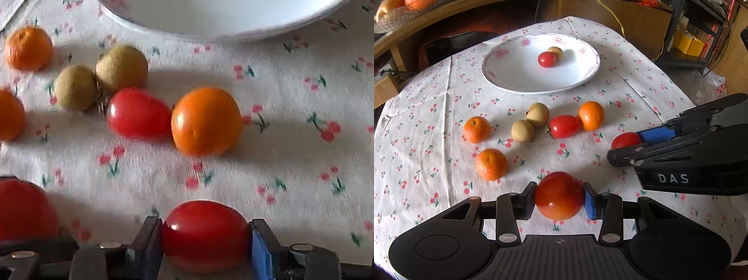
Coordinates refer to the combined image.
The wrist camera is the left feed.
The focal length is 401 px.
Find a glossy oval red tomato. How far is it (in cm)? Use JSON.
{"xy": [205, 233], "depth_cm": 13.3}
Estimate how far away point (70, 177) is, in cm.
20.2
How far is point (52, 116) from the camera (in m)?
0.225
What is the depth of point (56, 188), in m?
0.200
